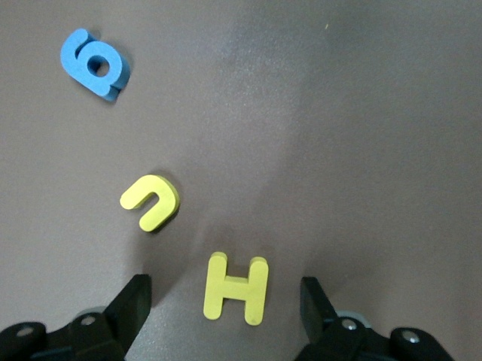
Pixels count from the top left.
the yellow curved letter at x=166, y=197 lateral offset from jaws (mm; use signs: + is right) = -27
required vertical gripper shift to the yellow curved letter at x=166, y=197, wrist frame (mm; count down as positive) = -57
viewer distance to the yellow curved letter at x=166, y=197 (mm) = 142
